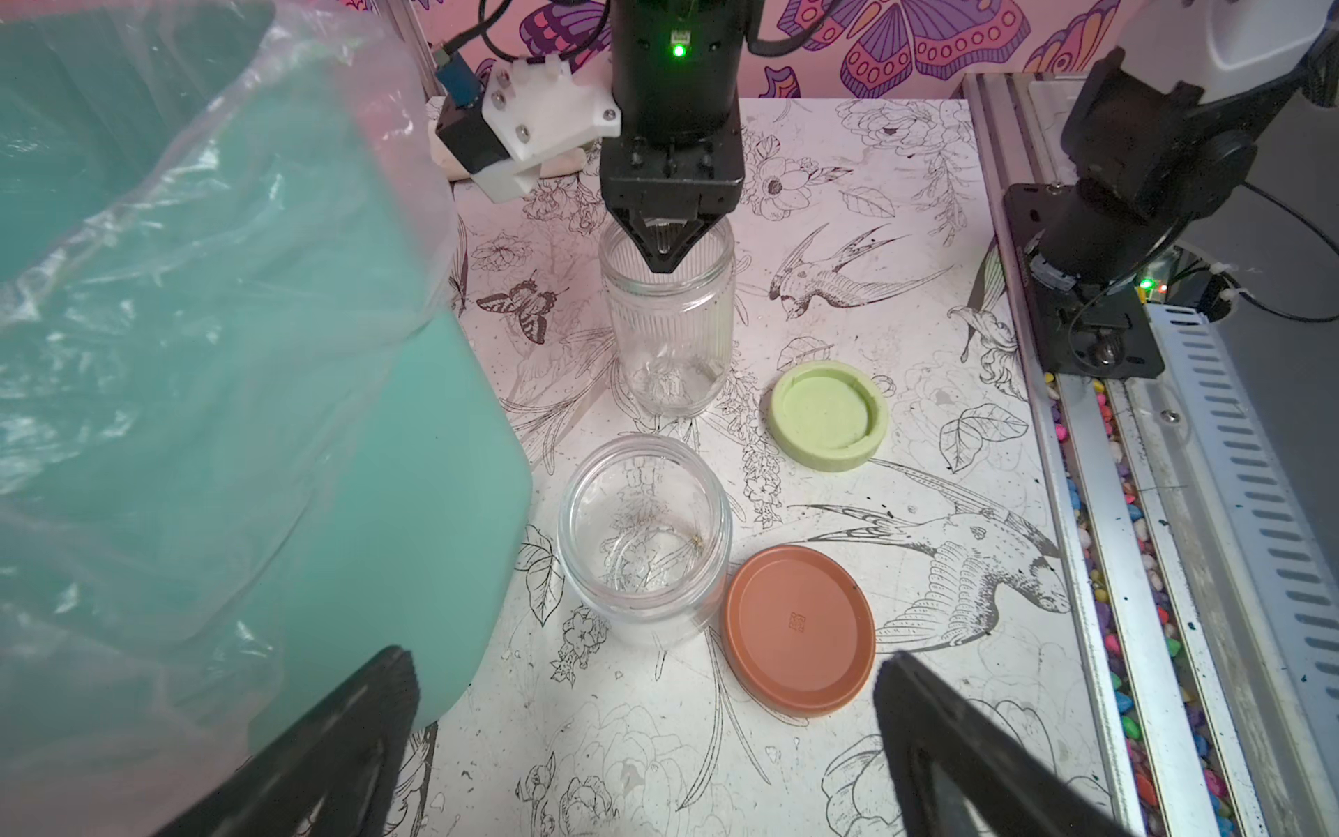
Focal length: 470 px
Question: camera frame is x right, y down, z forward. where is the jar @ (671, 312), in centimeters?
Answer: (1.4, -5.5, 28.0)

